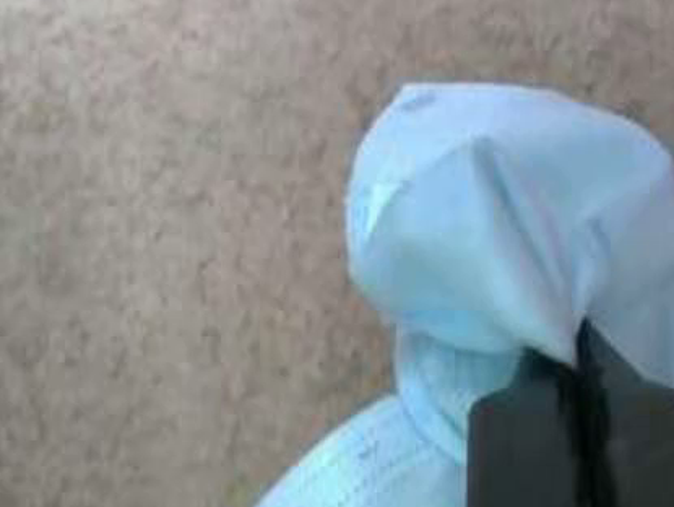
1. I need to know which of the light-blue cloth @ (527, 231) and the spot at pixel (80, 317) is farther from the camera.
the spot at pixel (80, 317)
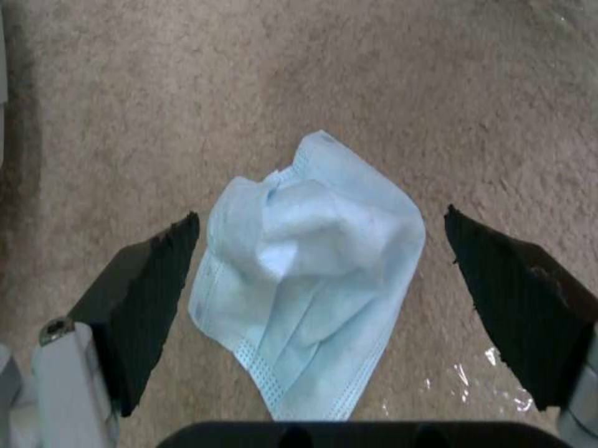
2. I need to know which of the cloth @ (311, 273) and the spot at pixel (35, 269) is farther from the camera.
the spot at pixel (35, 269)
